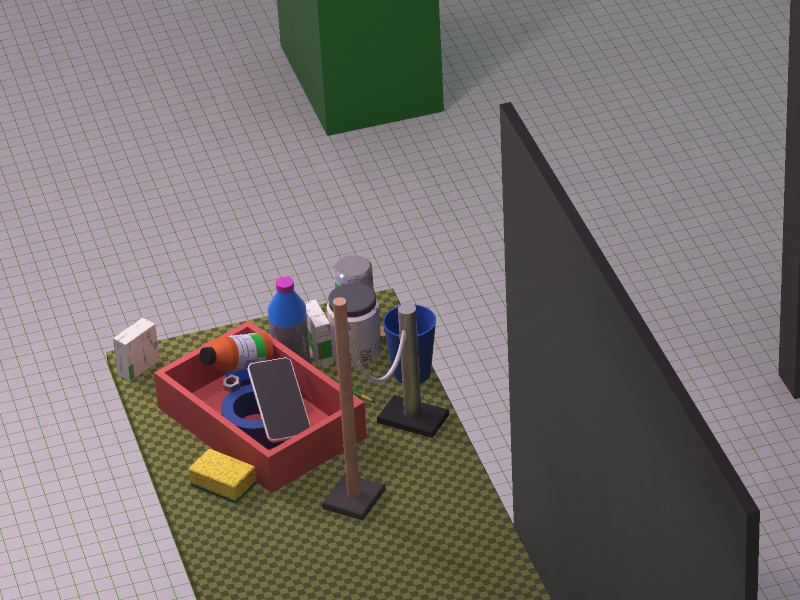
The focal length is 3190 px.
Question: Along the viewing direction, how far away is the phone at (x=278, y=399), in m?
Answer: 5.19 m

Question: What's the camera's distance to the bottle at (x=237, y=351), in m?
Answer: 5.25 m

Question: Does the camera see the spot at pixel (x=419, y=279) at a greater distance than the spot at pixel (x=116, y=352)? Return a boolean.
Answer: true

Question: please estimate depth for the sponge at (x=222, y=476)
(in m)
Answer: 5.09 m

